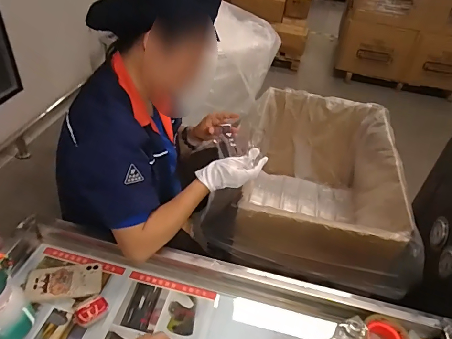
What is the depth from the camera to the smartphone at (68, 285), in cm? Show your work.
Opposite edges: (24, 287), (102, 278)
Physical span across the line of sight ≈ 16.9 cm
Apparent span = sqrt((102 - 24)^2 + (287 - 278)^2) = 79 px
Focal length ≈ 350 px
Distance from the camera = focal length * physical span / apparent span = 350 * 16.9 / 79 = 74.9 cm
